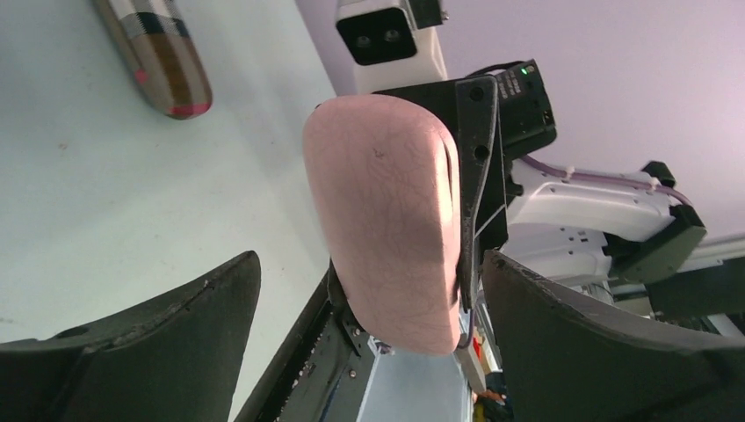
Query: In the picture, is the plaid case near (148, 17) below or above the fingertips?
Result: above
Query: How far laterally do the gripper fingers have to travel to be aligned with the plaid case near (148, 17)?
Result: left by 7.2in
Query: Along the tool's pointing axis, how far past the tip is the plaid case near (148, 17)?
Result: 9.3in
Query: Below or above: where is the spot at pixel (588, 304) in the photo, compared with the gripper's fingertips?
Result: below
